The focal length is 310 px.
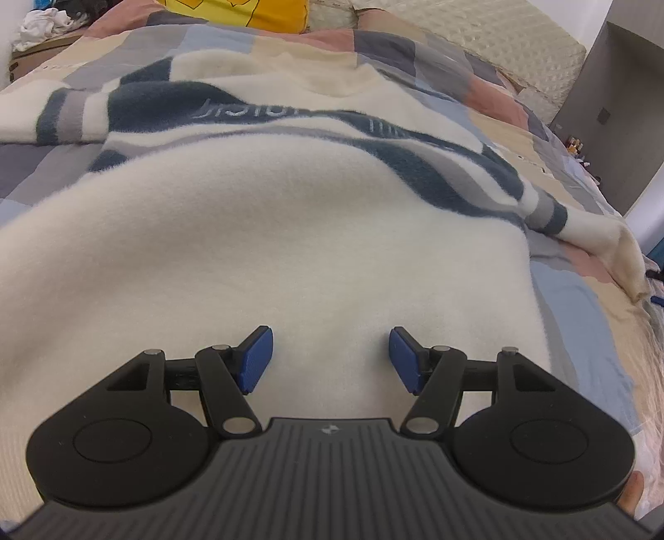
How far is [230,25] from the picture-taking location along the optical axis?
25.41 inches

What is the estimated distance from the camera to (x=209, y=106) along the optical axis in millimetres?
297

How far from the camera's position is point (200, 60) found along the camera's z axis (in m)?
0.32

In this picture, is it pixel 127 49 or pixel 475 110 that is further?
pixel 475 110

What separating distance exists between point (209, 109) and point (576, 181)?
0.91m

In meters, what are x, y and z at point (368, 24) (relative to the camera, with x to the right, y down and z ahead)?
(0.106, -0.732, 0.762)

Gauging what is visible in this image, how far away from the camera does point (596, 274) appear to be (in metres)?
0.38

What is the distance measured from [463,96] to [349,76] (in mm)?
443

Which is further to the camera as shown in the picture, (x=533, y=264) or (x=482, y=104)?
(x=482, y=104)

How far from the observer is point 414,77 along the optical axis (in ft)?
2.21

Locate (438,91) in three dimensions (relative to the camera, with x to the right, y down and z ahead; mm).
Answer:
(271, -440, 696)

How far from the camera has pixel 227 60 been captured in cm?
34.4

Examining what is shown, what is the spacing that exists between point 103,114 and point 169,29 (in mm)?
479

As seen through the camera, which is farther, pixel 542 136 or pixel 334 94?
pixel 542 136

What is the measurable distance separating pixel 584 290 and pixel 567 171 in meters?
0.61

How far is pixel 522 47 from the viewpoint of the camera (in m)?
0.83

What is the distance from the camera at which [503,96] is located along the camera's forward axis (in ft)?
2.39
